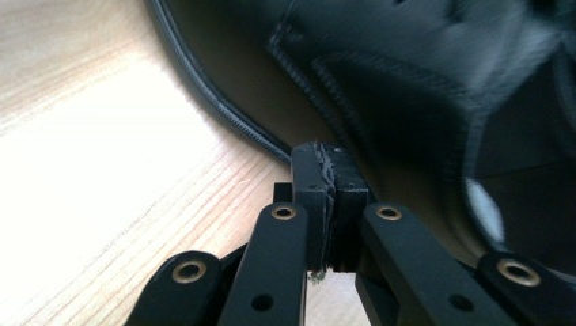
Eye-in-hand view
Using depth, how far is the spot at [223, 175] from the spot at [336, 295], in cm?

about 8.7 cm

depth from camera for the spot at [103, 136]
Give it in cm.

about 13.3 cm

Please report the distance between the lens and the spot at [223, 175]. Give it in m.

about 0.148 m

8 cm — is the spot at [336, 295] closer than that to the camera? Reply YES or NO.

NO

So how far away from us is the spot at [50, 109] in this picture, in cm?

about 12.8 cm

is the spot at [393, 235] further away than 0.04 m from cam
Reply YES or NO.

YES

